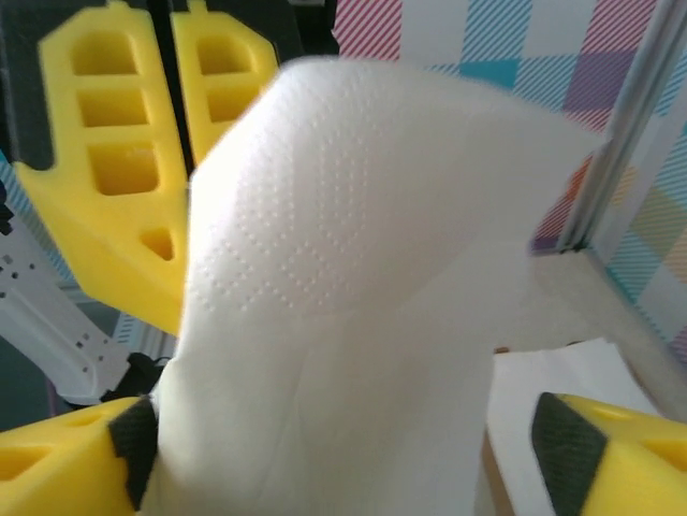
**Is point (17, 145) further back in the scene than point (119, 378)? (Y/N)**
N

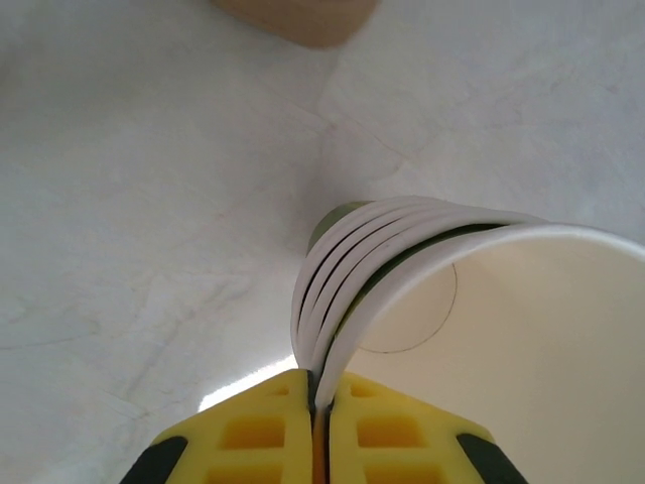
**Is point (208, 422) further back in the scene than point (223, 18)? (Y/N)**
N

